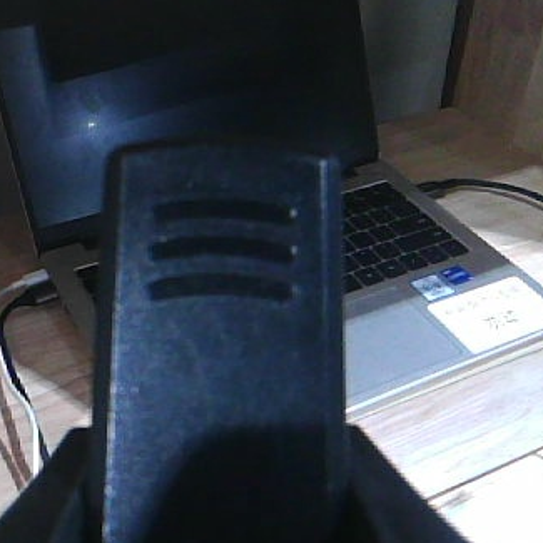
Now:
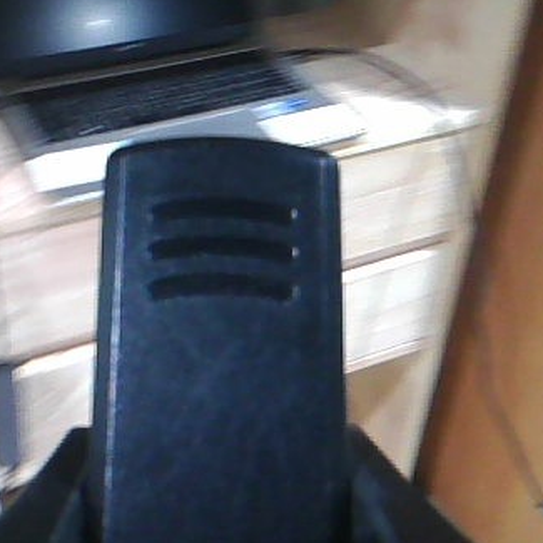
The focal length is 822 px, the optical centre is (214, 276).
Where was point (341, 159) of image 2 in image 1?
[526, 354]
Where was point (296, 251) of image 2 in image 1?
moved
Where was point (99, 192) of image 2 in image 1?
hidden
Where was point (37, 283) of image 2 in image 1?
out of view
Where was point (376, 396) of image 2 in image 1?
out of view
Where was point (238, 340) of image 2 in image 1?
moved
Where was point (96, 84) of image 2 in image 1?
hidden
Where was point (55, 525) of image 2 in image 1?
on the gripper
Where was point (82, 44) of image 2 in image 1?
hidden
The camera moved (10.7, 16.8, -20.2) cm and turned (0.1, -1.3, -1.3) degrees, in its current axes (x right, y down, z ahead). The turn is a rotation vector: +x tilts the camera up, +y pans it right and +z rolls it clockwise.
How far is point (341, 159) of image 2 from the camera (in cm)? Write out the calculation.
Same point in image 1: (526, 354)
Lens distortion: small
Corrected for the turn = (526, 354) rotated by (-0.1, 1.3, 1.3) degrees = (546, 363)
Shift in x = 546 - 341 = 205 px
Pixels from centre = 546 - 214 = 332 px
Depth = (focal length × move right - pixels from centre × move ahead) / shift = (822 × 10.7 - 332 × (-20.2)) / 205 = (8795.4 - (-6706.4)) / 205 = 15501.8 / 205 = 75.6 cm
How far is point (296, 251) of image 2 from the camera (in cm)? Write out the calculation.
Same point in image 1: it moved, so can't triangulate
Depth by eye ≈ 11.1 cm
